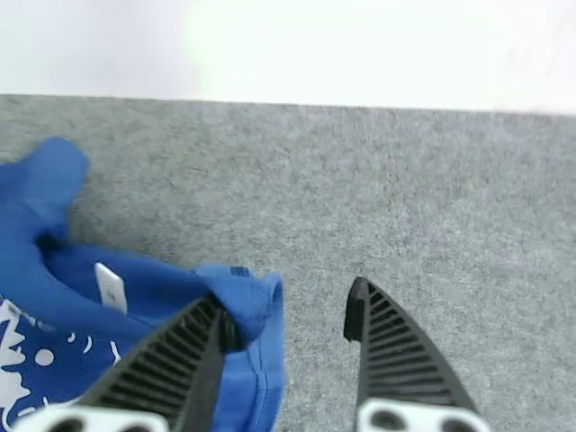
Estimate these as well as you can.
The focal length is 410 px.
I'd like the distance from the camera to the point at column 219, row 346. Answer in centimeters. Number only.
10.8
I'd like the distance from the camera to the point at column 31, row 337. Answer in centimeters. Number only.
28.1
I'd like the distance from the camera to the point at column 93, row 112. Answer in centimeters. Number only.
39.1
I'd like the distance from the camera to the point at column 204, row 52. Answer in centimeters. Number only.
36.8
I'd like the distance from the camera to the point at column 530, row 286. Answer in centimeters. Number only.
31.1
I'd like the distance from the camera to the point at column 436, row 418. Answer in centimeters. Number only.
7.6
